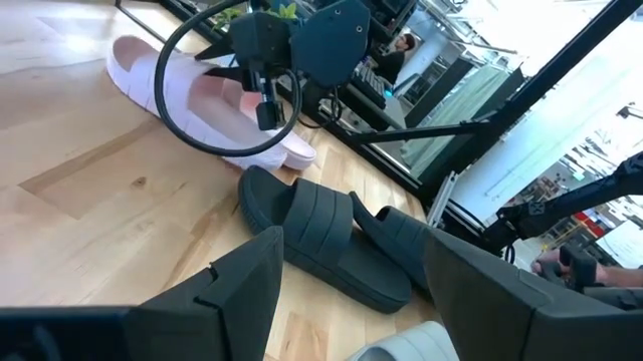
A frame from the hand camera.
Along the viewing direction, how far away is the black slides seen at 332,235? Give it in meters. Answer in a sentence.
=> The black slides seen at 332,235 is at a depth of 0.328 m.
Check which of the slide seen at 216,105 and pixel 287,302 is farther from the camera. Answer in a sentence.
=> Between the slide seen at 216,105 and pixel 287,302, the more distant from the lens is the slide seen at 216,105.
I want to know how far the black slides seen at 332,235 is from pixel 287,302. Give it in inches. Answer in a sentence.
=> The black slides seen at 332,235 and pixel 287,302 are 3.0 in apart.
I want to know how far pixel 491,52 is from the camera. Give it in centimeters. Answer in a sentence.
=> The distance from the camera to pixel 491,52 is 384.3 cm.
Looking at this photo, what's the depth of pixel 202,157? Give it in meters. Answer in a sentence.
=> Measured from the camera, pixel 202,157 is 0.381 m away.
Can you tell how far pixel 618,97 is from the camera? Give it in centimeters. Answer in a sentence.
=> Pixel 618,97 sits 293.6 cm from the camera.
